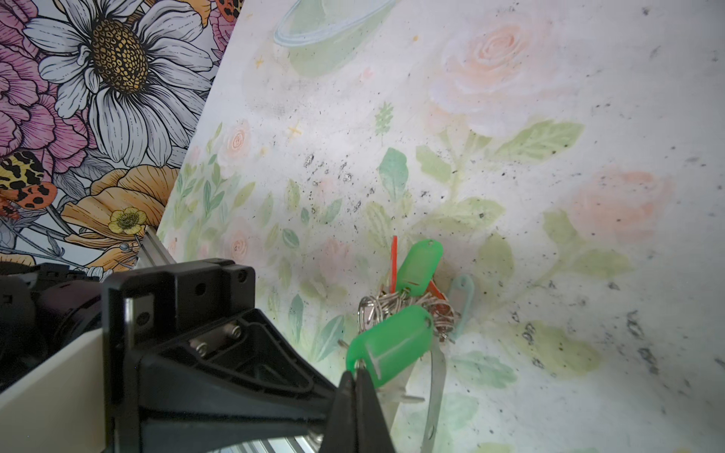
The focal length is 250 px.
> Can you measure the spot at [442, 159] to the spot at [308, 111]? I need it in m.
0.205
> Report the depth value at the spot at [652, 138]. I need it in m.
0.156
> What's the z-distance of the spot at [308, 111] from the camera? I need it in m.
0.341
